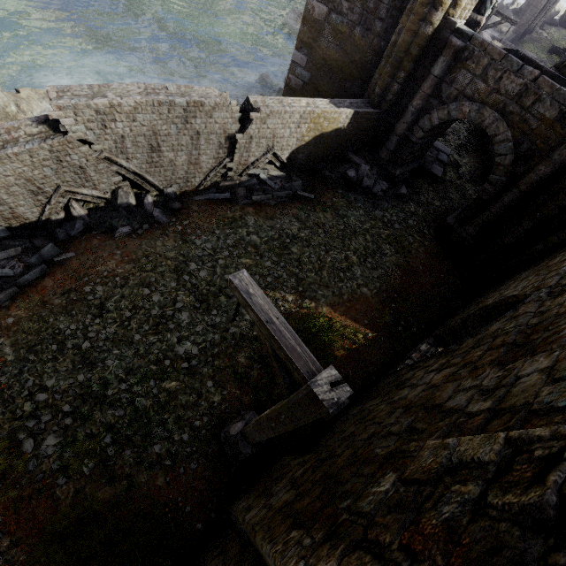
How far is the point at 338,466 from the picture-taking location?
302 centimetres

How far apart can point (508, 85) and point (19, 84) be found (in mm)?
21962

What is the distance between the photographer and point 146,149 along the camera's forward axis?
7.79 metres

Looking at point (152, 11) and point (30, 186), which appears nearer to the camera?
point (30, 186)

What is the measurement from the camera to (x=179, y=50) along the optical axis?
797 inches

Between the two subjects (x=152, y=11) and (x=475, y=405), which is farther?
(x=152, y=11)

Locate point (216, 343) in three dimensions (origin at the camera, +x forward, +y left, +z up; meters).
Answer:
(7.11, 1.68, -1.52)

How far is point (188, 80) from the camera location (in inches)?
724

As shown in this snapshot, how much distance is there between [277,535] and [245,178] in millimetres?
9446

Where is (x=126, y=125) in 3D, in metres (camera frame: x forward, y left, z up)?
(7.10, 3.94, 3.96)

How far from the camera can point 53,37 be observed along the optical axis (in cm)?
1759

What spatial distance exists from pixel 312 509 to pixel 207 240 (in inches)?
290

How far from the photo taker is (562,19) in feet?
133

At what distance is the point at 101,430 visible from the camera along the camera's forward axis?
5715mm

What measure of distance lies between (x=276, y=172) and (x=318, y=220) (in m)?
2.30

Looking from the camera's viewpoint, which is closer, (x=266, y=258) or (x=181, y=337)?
(x=181, y=337)

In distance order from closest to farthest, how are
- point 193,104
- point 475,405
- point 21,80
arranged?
point 475,405 < point 193,104 < point 21,80

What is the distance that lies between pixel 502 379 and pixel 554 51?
46.3 m

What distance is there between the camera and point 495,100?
8.48m

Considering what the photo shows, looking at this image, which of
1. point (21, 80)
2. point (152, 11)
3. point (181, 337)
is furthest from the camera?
point (152, 11)

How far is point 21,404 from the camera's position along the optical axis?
18.5ft

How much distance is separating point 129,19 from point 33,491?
2843 cm

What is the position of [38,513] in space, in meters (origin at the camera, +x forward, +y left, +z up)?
(4.94, 4.27, -4.02)
